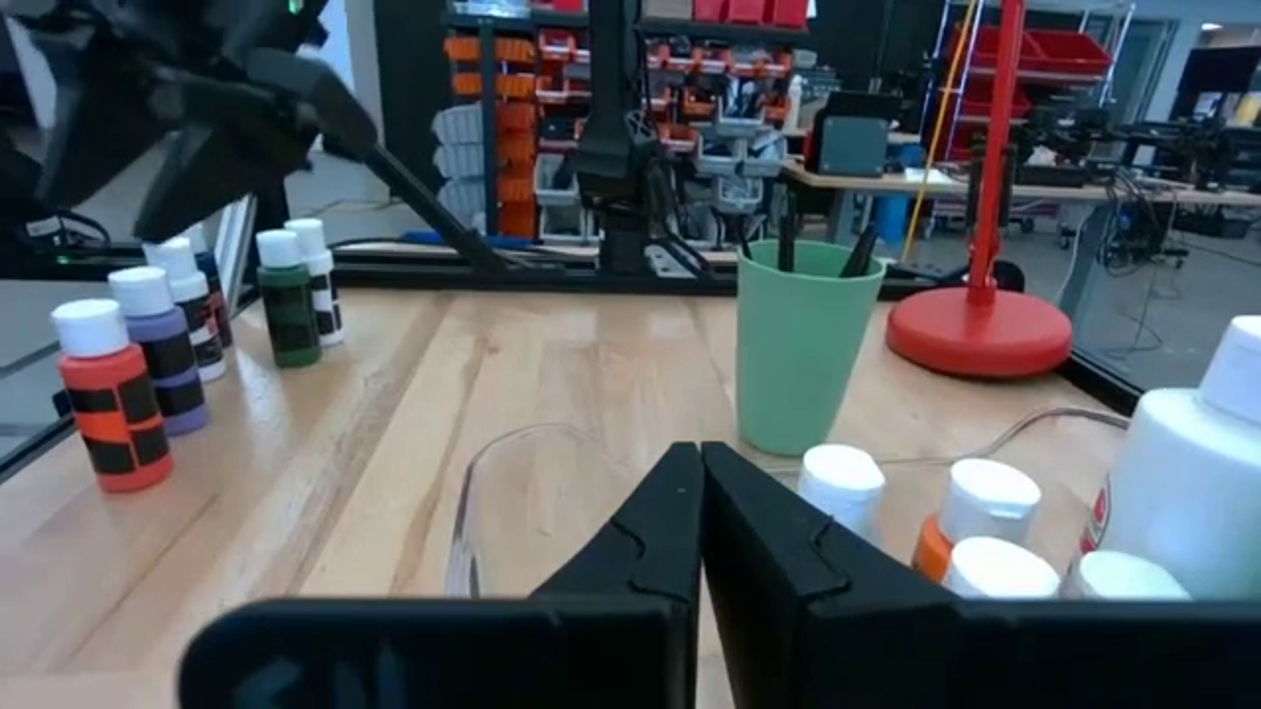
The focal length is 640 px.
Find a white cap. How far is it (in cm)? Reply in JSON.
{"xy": [89, 323], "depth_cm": 30.3}
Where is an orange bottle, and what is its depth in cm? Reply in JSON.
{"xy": [103, 367], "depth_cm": 30.8}
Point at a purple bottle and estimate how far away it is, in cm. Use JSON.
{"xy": [138, 284], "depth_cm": 35.1}
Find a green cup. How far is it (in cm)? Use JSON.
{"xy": [802, 312], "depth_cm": 35.1}
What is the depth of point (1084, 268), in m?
2.549
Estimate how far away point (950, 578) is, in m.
0.172
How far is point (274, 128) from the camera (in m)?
0.283
